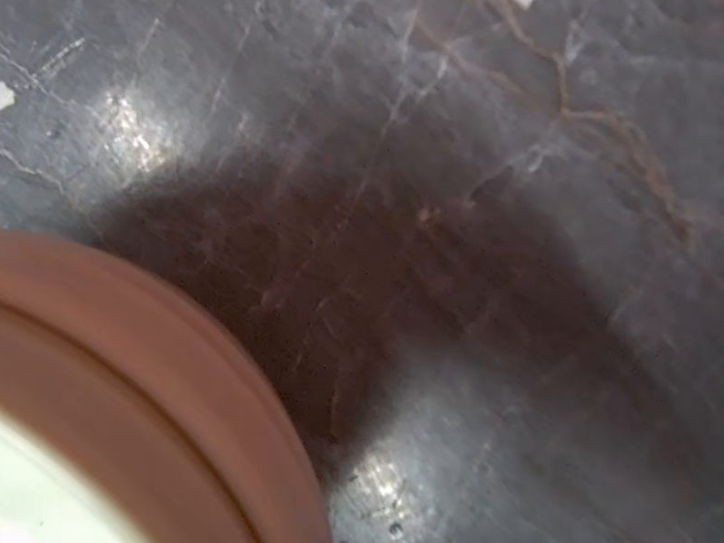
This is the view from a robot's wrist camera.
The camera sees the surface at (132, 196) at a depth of 13.4 cm.
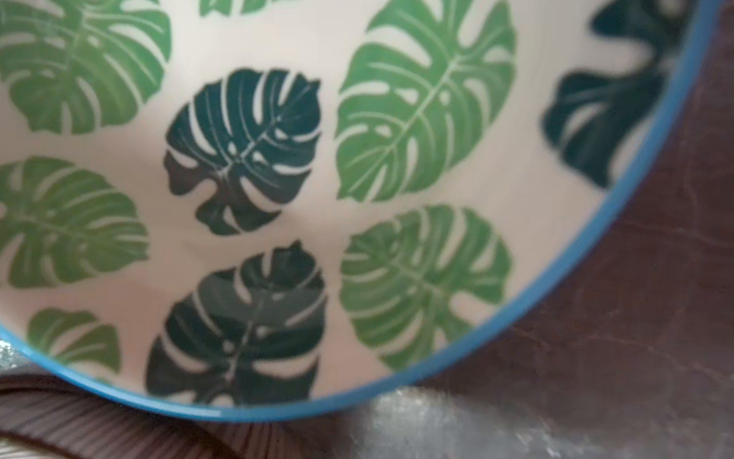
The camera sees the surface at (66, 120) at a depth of 8.7 cm.
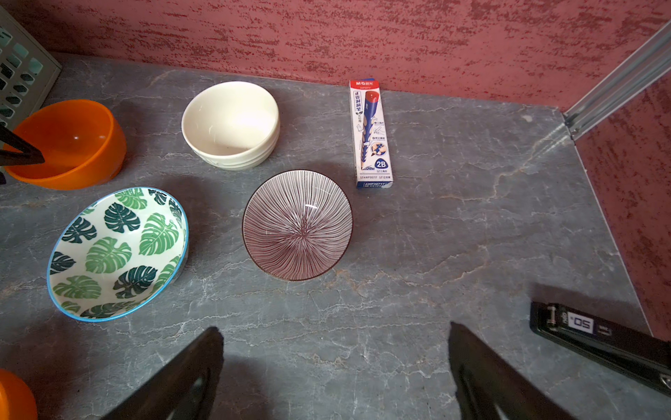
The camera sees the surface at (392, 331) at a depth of 25.5 cm.
